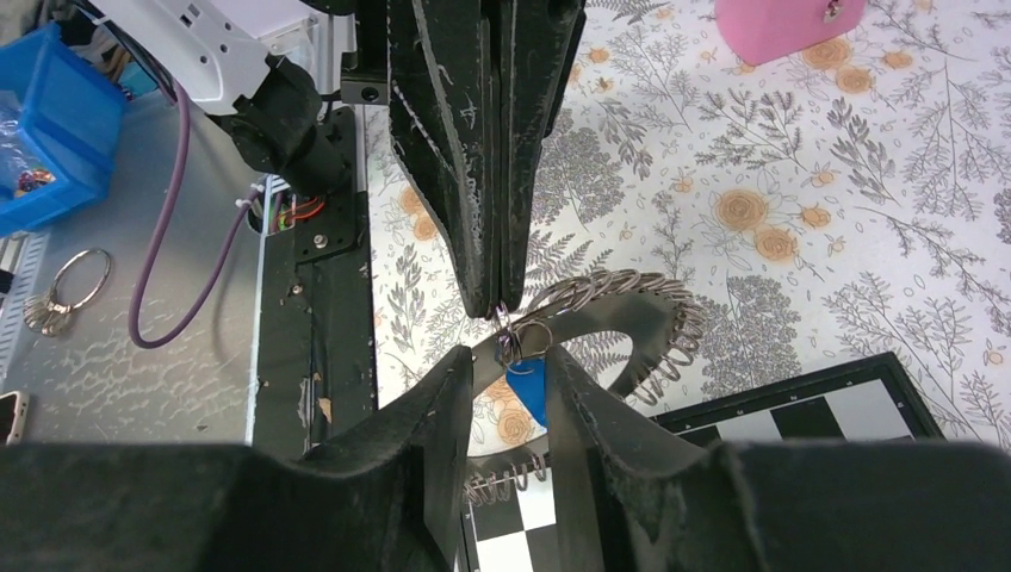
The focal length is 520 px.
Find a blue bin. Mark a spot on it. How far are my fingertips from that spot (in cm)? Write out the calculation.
Where the fingertips would meet: at (507, 355), depth ≈ 14.9 cm
Blue bin: at (72, 101), depth ≈ 66.2 cm
Forward = object depth - fingertip depth = 66.2 - 14.9 = 51.3 cm
Right of the fingertips ≈ -56.8 cm
Down from the fingertips ≈ -26.5 cm
Total distance = √(forward² + right² + down²) = √(51.3² + (-56.8)² + (-26.5)²) = 81.0 cm
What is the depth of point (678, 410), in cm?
35.4
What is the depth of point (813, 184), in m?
0.416
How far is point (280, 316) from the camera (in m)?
0.507
